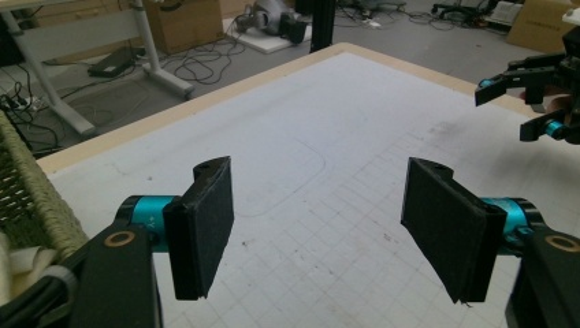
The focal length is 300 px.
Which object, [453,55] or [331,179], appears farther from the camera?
[453,55]

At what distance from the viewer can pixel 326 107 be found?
49.7 cm

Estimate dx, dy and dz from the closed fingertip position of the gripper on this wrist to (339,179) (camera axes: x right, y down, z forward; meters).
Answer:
(0.052, 0.012, 0.254)

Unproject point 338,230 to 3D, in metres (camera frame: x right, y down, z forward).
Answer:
(0.051, 0.070, 0.311)

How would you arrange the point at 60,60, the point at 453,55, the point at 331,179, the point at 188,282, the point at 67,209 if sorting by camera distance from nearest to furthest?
the point at 188,282
the point at 67,209
the point at 331,179
the point at 60,60
the point at 453,55

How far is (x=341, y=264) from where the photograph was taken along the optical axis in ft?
0.924

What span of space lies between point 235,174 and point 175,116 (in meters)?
0.192

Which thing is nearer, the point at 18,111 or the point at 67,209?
the point at 67,209

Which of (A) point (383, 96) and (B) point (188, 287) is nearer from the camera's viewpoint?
(B) point (188, 287)

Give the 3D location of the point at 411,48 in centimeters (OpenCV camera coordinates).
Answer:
(99.5, -95.2, 243.4)

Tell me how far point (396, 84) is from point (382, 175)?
0.892 feet

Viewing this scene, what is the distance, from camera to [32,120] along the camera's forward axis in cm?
150.6

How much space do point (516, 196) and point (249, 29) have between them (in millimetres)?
2595

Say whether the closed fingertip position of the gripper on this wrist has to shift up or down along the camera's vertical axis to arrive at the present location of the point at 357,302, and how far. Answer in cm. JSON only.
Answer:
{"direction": "down", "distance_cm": 11.2}

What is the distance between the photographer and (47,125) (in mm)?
1486

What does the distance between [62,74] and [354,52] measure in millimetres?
2086

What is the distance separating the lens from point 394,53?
2.343m

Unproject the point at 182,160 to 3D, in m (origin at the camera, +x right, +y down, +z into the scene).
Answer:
(-0.141, -0.004, 0.388)

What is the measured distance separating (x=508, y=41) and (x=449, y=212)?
11.072 feet

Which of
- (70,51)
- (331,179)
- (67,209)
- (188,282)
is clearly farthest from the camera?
(70,51)

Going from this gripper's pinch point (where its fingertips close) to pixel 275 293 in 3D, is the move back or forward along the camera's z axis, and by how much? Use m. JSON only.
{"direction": "forward", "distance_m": 0.145}

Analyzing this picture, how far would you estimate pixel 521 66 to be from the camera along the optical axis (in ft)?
1.217

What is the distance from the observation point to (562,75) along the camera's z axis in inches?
13.08

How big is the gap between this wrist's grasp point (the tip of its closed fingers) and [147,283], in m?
0.071

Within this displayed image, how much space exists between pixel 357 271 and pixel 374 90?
368mm

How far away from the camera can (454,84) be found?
1.941 ft

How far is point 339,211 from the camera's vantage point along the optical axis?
0.330m
